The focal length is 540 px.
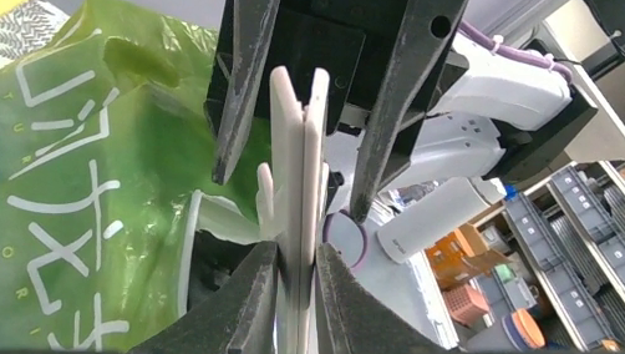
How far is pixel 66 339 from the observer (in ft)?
0.53

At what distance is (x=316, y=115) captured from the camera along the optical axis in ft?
0.36

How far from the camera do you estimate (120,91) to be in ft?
0.69

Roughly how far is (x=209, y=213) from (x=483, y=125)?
1.304 ft

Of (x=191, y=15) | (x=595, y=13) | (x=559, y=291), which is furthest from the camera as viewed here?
(x=559, y=291)

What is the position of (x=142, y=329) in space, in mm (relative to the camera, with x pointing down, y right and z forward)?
(45, -50, 155)

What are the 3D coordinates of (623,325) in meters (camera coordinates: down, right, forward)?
(0.989, 2.065, 3.553)

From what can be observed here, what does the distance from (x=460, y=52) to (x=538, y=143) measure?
17.1 centimetres

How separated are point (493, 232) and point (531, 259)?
439 millimetres

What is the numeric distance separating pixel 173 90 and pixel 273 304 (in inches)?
5.79

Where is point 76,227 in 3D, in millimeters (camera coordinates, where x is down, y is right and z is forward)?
(17, -78, 176)

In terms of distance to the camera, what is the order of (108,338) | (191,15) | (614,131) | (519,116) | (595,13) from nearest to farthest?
(108,338)
(519,116)
(191,15)
(595,13)
(614,131)

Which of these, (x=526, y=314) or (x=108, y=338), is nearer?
(x=108, y=338)

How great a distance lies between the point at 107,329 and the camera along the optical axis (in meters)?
0.15

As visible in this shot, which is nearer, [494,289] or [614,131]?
[614,131]

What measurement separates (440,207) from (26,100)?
2.323 ft

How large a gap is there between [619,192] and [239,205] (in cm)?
451.0

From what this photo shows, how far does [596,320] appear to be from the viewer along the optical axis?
12.006 ft

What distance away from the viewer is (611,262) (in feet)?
12.52

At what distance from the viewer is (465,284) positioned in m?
3.62

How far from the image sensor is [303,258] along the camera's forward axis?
12.9 centimetres

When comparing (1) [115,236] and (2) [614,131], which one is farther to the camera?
(2) [614,131]

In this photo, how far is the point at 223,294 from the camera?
10.0 centimetres
